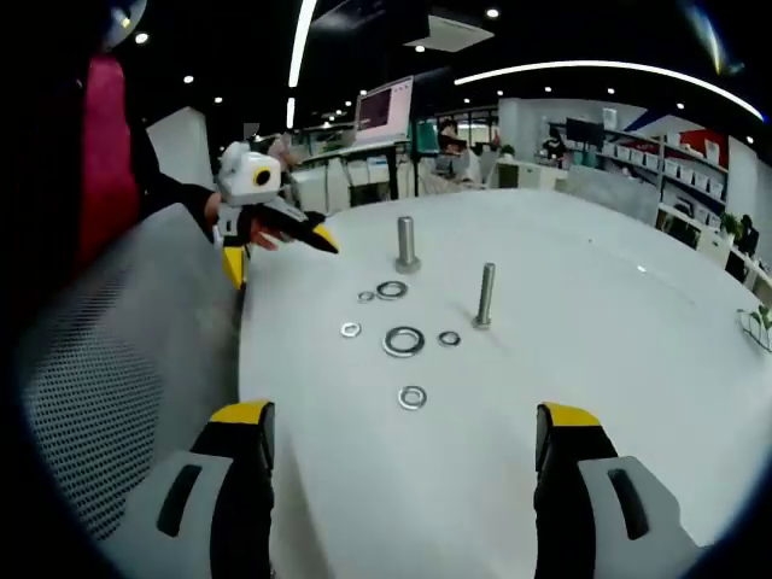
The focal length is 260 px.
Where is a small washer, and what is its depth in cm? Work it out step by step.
Pixel: (390, 290)
Endpoints: (376, 290), (407, 290)
Apparent span = 407 - 376 = 31 px
Actual span ≈ 3.4 cm
Depth = focal length × actual span / apparent span = 260 × 3.4 / 31 = 28.5 cm
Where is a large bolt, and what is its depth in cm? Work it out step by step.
Pixel: (405, 264)
Endpoints: (407, 216), (407, 273)
Apparent span = 273 - 216 = 57 px
Actual span ≈ 6.9 cm
Depth = focal length × actual span / apparent span = 260 × 6.9 / 57 = 31.5 cm
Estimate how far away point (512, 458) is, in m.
0.120
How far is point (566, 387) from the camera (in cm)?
15.6
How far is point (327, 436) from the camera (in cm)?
14.5
